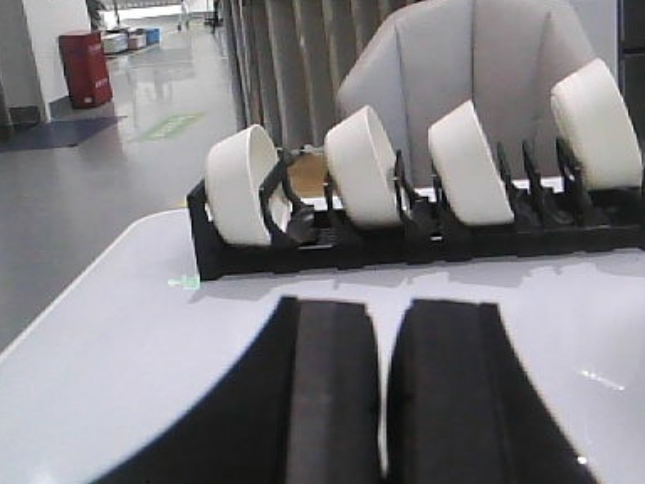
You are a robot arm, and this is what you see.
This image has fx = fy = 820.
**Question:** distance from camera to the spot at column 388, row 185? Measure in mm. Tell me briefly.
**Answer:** Measured from the camera, the spot at column 388, row 185 is 721 millimeters away.

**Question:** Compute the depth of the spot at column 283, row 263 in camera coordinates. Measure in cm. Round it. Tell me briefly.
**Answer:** Along the camera's viewing axis, the spot at column 283, row 263 is 73 centimeters out.

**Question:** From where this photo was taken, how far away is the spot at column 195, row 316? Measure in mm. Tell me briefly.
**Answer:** Looking through the camera, the spot at column 195, row 316 is about 675 millimeters away.

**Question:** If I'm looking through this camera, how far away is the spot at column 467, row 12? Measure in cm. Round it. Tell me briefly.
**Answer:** From the lens, the spot at column 467, row 12 is about 151 centimeters away.

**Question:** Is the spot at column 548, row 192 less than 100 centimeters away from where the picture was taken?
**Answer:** Yes.

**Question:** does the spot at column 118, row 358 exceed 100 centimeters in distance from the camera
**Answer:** No.

